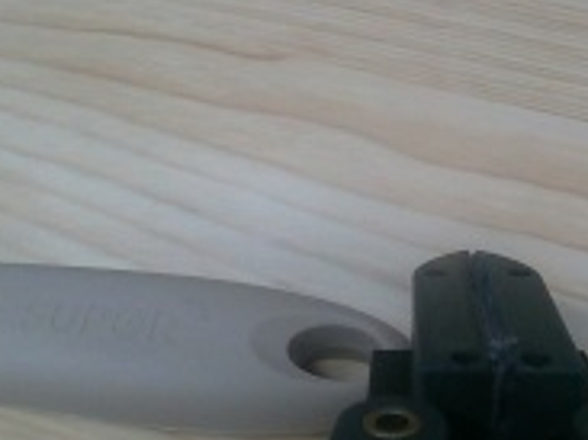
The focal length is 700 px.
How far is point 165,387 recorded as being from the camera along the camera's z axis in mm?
87

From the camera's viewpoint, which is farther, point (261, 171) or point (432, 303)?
point (261, 171)

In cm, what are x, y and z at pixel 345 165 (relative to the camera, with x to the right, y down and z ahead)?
(1.0, -1.1, 13.9)

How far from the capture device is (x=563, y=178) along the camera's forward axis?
0.129 meters

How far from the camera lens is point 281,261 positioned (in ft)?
0.421

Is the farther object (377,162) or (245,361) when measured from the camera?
(377,162)

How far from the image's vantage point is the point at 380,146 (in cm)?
14.0

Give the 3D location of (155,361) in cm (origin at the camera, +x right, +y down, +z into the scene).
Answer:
(-1.7, 1.7, 8.8)

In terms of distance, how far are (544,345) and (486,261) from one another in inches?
0.84

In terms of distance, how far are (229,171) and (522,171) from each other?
0.057 metres

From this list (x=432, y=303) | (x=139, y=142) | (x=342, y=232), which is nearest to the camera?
(x=432, y=303)

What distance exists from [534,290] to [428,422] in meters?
0.027

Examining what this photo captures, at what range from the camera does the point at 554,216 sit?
0.406 feet

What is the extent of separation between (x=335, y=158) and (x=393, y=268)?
0.028 meters

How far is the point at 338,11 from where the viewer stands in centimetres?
16.6

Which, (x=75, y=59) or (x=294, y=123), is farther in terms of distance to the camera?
(x=75, y=59)

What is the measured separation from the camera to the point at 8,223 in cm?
14.4

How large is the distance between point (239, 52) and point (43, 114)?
0.044m

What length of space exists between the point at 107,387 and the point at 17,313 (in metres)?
0.017

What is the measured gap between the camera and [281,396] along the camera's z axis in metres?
0.086

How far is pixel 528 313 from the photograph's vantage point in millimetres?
82

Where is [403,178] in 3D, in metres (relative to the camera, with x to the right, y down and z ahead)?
(0.021, -0.008, 0.135)

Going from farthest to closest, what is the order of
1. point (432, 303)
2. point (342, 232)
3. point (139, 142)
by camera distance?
point (139, 142) > point (342, 232) > point (432, 303)
